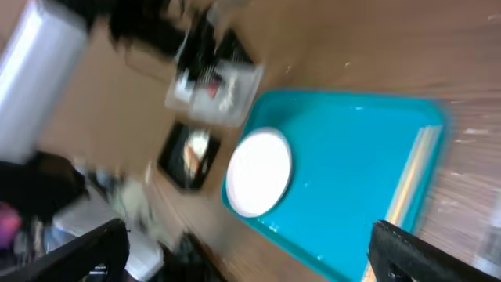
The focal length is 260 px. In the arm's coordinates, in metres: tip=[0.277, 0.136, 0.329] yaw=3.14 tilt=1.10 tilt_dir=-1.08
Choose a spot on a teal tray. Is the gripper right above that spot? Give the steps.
Teal tray: pixel (348, 131)
Spot straight below the gripper: (432, 259)
Offset right in the image ~ -0.074 m
Offset up in the image ~ 0.213 m
Image right, in the arm's axes = (cos(yaw), sin(yaw)) = (cos(3.14), sin(3.14)) = (-1.000, 0.002)
Image up, in the arm's axes = (-sin(yaw), cos(yaw)) = (-0.002, -1.000)
Move = offset right * image right + offset up * image up = -0.074 * (-1.000, 0.002) + 0.213 * (-0.002, -1.000) = (0.074, -0.213) m
New position = tip + move = (0.277, 0.136) + (0.074, -0.213) = (0.351, -0.077) m
Length of the move = sqrt(0.074**2 + (-0.213)**2) = 0.225 m
Lined up (within 0.02 m)? 0.225 >= 0.02, so no
